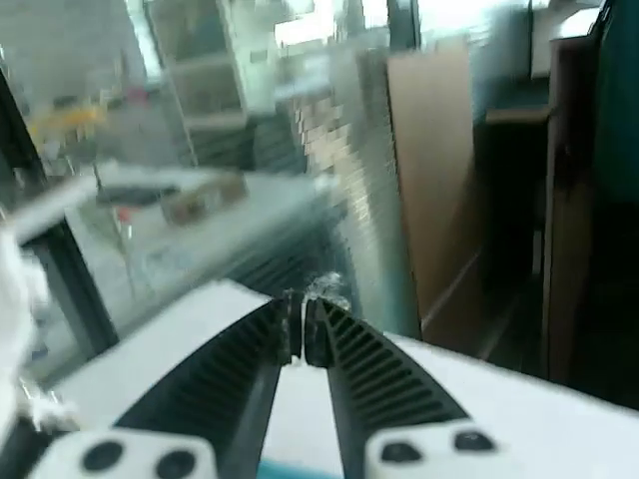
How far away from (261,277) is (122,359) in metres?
0.363

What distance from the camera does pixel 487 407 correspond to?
16.82 inches

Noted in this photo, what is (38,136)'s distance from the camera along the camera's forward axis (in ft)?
1.946

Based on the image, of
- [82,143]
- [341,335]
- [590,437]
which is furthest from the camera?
[82,143]

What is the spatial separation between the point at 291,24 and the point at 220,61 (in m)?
0.192

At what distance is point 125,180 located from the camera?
0.693m

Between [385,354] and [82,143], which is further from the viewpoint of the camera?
[82,143]

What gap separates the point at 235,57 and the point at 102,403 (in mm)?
595

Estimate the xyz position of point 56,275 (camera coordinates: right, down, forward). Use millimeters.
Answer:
(-375, 50, 622)

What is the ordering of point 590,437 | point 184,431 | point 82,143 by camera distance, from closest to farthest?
point 184,431
point 590,437
point 82,143

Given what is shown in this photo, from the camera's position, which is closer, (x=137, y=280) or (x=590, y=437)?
(x=590, y=437)

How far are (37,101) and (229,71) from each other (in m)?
0.319

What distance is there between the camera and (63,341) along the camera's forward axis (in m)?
0.644

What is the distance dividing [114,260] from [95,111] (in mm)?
222

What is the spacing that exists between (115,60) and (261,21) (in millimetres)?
295

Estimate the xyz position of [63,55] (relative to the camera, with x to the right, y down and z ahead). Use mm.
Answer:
(-352, -245, 598)

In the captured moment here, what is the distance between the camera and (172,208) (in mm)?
761

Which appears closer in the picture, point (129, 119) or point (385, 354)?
point (385, 354)

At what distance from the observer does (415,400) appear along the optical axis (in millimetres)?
89

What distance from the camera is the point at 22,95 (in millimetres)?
570

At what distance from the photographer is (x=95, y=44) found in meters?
0.628

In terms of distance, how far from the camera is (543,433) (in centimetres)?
39.3

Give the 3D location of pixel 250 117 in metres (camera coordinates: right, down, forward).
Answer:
(-0.149, -0.232, 0.850)
